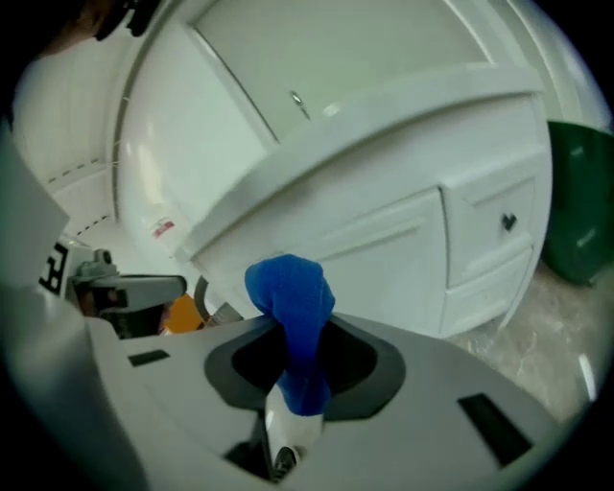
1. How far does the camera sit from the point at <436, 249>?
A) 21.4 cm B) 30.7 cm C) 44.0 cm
A)
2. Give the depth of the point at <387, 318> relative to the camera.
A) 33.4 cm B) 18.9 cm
A)
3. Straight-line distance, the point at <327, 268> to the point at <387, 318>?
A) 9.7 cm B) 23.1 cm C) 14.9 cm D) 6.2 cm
B)
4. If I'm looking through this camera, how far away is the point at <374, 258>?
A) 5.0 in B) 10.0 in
B)
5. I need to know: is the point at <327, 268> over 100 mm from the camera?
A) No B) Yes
B)
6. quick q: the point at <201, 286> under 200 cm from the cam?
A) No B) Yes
B)
